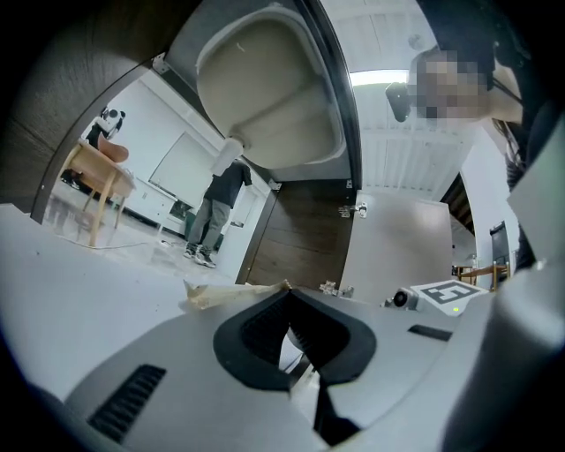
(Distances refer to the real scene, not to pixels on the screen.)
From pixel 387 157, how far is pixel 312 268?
3.13 m

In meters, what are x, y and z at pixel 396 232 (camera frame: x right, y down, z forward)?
(0.357, 0.024, 0.350)

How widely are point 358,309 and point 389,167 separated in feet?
11.66

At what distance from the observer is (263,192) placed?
521.4 cm

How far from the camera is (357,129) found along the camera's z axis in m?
0.27

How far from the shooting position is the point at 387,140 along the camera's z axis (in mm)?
1891

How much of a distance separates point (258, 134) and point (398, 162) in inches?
131.09

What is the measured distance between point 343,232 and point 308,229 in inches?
5.41

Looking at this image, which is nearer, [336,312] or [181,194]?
[336,312]

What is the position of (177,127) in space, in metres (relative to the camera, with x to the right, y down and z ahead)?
(-2.807, -2.560, 2.450)

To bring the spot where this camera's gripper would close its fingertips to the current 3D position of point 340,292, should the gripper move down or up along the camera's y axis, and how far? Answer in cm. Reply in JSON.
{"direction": "down", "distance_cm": 15.3}

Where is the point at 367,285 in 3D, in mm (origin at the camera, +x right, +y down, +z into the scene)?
(244, 178, 335)

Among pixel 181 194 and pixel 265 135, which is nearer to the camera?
pixel 265 135

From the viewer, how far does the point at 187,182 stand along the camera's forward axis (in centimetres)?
312.8

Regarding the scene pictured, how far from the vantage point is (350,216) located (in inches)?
18.15

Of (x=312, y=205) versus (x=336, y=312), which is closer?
(x=336, y=312)

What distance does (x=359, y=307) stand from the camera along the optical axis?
6.6 centimetres

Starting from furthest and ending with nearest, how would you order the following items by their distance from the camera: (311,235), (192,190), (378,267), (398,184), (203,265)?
(192,190) → (398,184) → (203,265) → (311,235) → (378,267)

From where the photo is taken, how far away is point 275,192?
0.70 metres

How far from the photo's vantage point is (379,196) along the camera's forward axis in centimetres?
41.8

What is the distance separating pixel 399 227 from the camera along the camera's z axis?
1.153ft

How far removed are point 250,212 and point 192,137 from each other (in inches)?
126.38

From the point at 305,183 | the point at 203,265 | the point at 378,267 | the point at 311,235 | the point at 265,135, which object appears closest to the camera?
the point at 265,135

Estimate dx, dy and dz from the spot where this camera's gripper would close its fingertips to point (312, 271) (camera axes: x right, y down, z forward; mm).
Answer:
(93, 111, 342)

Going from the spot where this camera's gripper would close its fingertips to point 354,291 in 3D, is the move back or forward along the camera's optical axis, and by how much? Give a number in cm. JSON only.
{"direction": "forward", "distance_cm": 23.6}

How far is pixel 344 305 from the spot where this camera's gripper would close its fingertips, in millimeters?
48

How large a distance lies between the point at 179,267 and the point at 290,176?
3.661 ft
